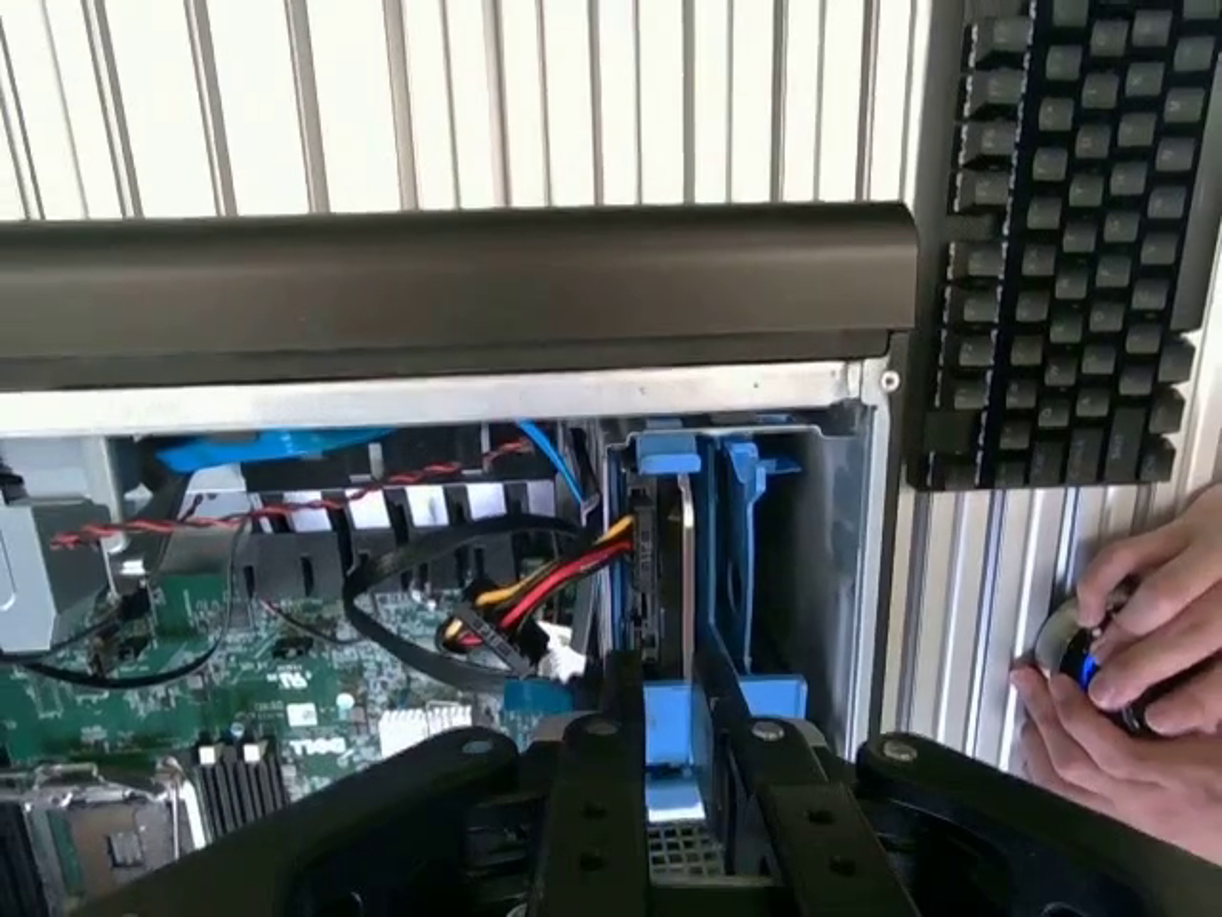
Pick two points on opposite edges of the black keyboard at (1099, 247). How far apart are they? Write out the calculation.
Real size ≈ 10.3 cm
Edges: (948, 231), (1182, 257)
Size in pixels = √((1182 - 948)² + (257 - 231)²) = 235 px
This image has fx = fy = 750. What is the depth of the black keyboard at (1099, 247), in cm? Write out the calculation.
Depth = focal length × real size / size in pixels = 750 × 10.3 / 235 = 32.9 cm
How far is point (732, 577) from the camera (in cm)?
25.3
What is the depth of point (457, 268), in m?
0.171
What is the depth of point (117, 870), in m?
0.380
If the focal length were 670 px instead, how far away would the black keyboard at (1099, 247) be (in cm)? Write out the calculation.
Depth = focal length × real size / size in pixels = 670 × 10.3 / 235 = 29.4 cm
